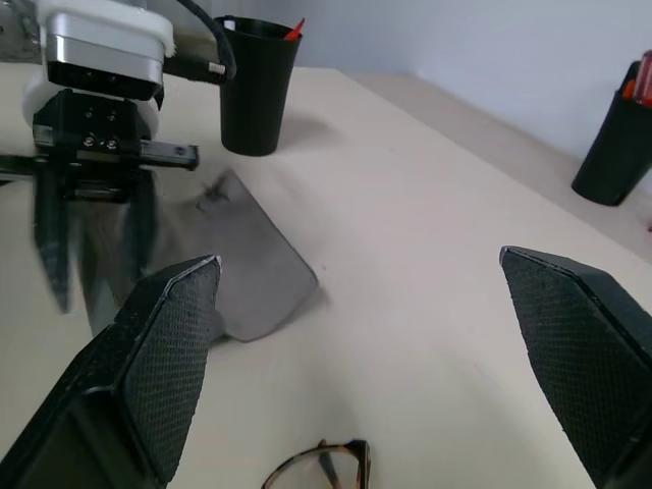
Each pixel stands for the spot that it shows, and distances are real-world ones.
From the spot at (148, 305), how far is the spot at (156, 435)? 2.1 centimetres
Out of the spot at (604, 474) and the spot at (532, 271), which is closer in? the spot at (604, 474)
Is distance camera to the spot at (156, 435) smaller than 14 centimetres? yes
